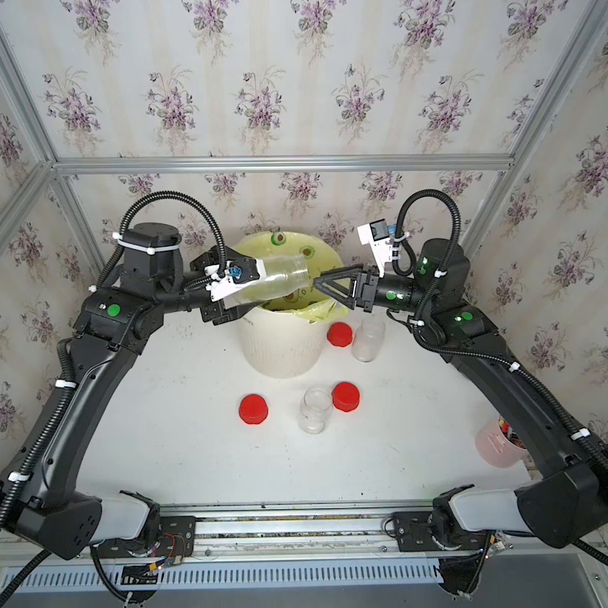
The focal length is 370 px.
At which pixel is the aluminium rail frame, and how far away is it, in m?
(312, 542), 0.741 m
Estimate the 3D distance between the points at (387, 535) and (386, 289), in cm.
51.6
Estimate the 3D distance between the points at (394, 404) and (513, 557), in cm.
36.2
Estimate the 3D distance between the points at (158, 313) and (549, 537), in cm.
54.8
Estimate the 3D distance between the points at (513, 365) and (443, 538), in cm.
41.9
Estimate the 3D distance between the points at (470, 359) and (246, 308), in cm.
32.8
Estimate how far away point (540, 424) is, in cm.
44.1
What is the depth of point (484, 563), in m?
0.71
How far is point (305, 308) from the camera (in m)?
0.75
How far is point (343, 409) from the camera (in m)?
0.92
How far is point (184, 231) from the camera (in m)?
1.16
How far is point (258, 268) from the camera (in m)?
0.51
